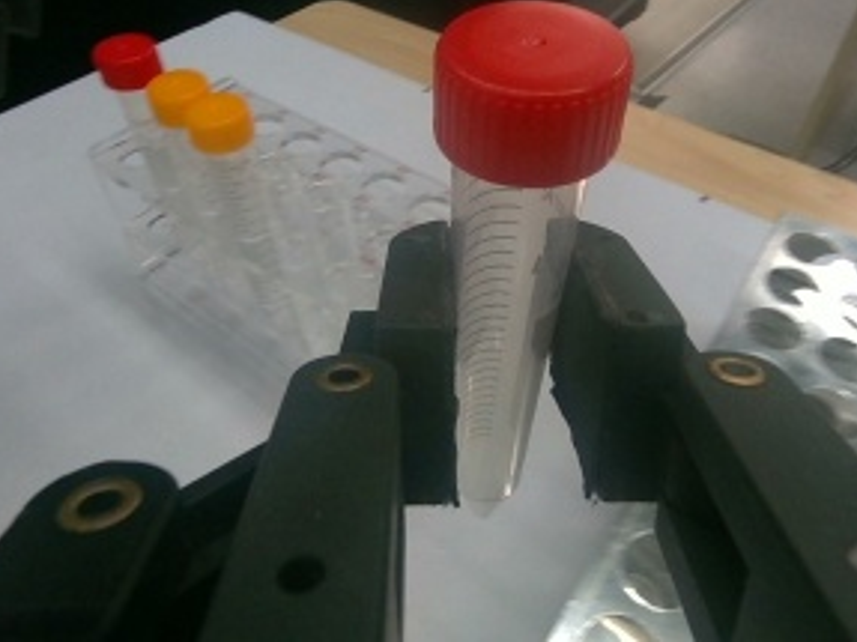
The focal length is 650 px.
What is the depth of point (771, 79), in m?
1.89
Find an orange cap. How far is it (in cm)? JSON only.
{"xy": [216, 117], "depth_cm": 20.5}
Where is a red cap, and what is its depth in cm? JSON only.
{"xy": [533, 61], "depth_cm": 6.1}
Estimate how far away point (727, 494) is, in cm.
6.1
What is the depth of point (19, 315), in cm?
30.5
